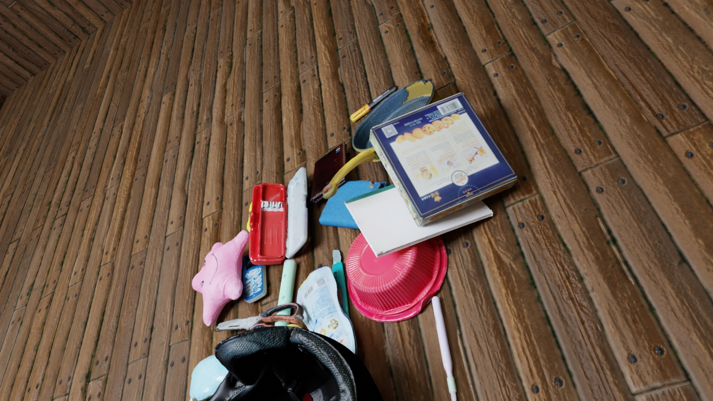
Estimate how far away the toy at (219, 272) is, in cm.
106.4
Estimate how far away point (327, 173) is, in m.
1.06
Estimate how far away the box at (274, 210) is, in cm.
107.1
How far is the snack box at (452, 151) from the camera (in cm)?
84.8
